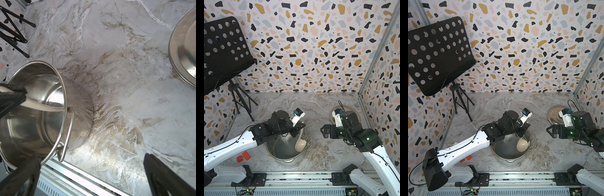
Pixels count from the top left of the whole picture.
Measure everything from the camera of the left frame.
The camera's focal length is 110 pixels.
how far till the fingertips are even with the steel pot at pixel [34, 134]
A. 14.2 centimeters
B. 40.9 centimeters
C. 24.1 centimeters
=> C. 24.1 centimeters
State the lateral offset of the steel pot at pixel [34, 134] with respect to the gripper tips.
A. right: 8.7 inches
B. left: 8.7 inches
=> B. left: 8.7 inches
